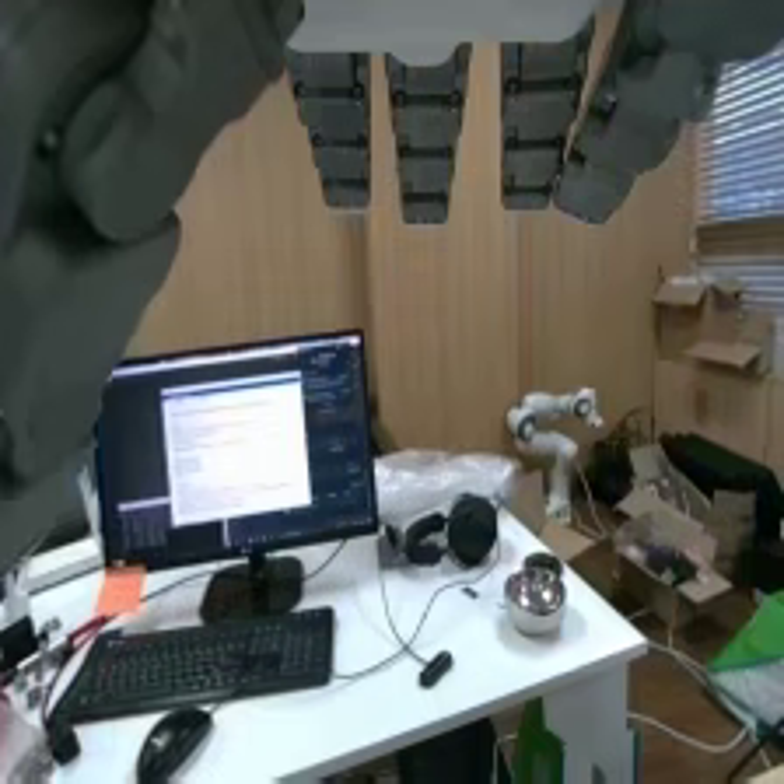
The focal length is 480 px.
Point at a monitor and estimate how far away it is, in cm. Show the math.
Location: (250, 453)
Edge pixels: (98, 492), (374, 467)
Size in pixels = sqrt((374 - 98)^2 + (492 - 467)^2) = 277 px
Physical size ≈ 55.2 cm
Distance from the camera = focal length * physical size / size in pixels = 480 * 55.2 / 277 = 95.7 cm
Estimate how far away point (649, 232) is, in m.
3.275
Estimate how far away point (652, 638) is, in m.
1.981
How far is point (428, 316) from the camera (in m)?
2.672
